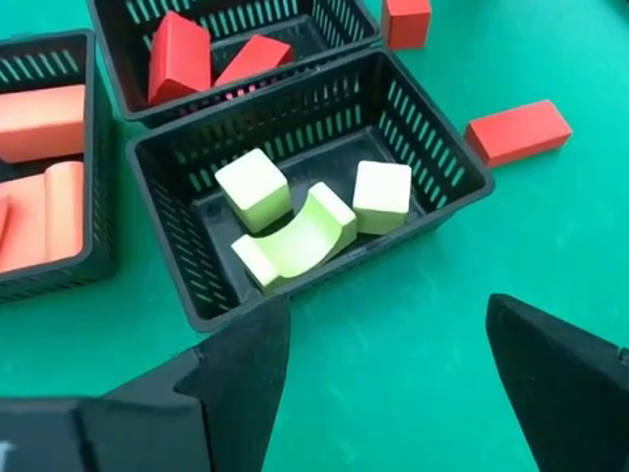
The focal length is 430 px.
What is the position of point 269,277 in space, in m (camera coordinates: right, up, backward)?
(-0.021, -0.020, -0.207)

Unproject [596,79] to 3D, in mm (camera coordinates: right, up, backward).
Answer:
(209, 116, -294)

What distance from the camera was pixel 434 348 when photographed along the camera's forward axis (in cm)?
21.7

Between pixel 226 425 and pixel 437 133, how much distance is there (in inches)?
7.55

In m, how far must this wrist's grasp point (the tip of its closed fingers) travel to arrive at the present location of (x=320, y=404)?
0.121

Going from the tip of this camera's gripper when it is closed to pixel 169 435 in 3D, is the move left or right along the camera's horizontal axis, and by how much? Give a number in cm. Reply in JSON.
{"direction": "left", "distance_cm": 3.7}

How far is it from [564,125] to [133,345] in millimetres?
285

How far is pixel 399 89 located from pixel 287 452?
0.651 ft

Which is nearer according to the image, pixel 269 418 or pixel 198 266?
pixel 269 418

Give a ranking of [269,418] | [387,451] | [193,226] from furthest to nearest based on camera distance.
1. [193,226]
2. [387,451]
3. [269,418]

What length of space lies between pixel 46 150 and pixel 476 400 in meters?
0.286

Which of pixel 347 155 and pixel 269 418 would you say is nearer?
pixel 269 418

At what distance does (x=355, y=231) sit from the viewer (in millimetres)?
231

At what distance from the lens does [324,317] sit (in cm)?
22.7

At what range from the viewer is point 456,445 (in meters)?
0.196

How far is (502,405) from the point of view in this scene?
0.202 meters

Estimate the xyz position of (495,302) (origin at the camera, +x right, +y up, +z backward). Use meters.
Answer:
(0.044, -0.016, -0.098)

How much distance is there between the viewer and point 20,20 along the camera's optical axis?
0.343 meters

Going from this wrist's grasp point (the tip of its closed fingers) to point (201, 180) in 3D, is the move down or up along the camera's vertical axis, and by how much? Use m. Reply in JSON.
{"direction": "up", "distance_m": 0.052}

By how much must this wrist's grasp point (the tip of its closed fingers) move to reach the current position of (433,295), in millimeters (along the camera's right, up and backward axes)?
(46, -14, -121)

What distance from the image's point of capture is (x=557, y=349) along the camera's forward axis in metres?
0.071

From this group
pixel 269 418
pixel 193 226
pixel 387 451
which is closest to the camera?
pixel 269 418

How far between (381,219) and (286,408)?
10.8 centimetres

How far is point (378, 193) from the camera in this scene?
22.2cm

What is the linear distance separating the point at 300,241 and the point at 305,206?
20mm

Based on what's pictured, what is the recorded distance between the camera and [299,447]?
7.90 inches
